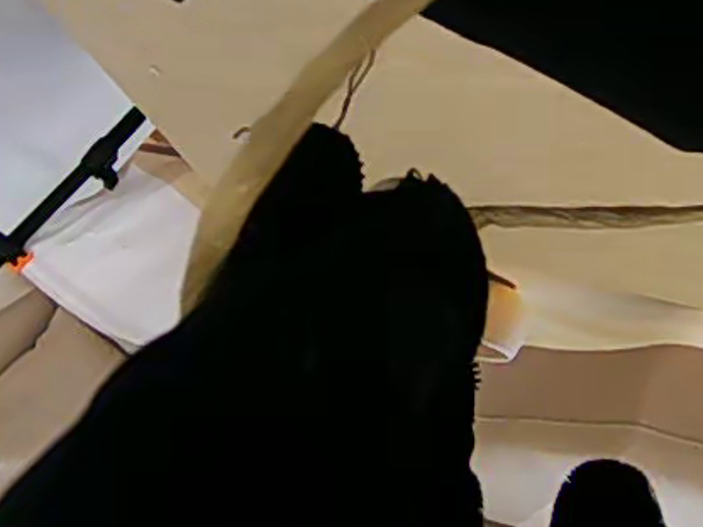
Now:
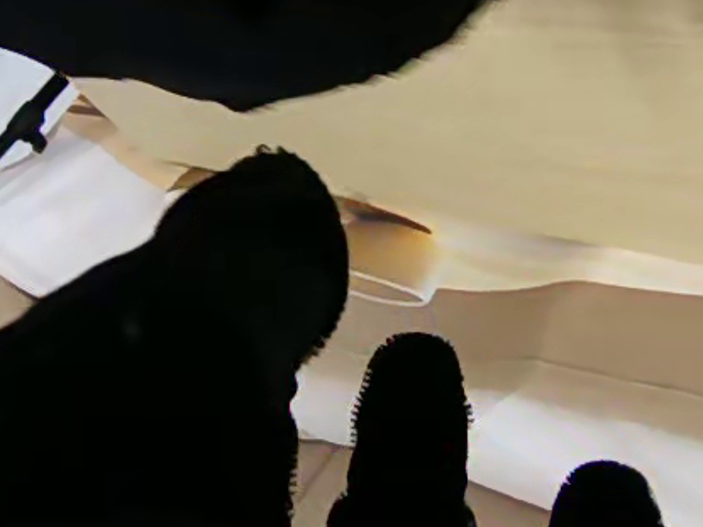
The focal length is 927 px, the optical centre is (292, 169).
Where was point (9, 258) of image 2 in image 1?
[78, 294]
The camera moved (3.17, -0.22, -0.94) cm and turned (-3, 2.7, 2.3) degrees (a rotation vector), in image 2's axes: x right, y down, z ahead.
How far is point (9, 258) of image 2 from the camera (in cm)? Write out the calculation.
Same point in image 1: (78, 294)
Lens distortion: small
With the camera's turn undone = (78, 294) rotated by (3, -2.7, -2.3) degrees = (37, 255)
Parallax in x = 37 − 9 = 28 px
Pixels from centre = 37 − 292 = -255 px
Depth = (focal length × move right − pixels from centre × move ahead) / parallax = (927 × 3.17 − (-255) × (-0.94)) / 28 = (2938.59 − 239.7) / 28 = 2698.89 / 28 = 96.4 cm
